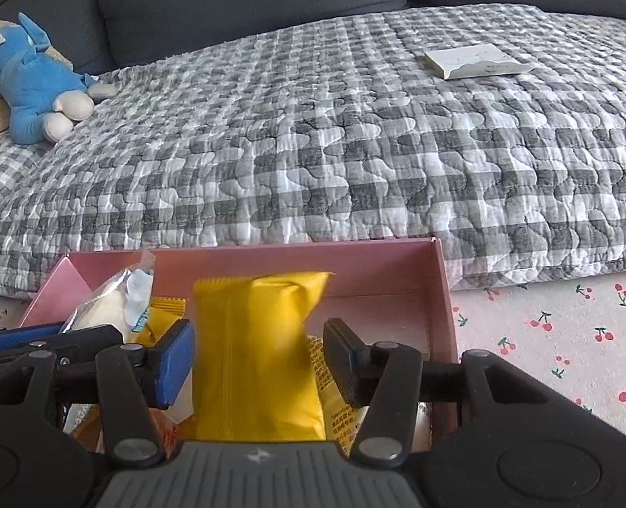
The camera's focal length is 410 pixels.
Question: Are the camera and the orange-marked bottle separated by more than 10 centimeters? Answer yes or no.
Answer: no orange-marked bottle in view

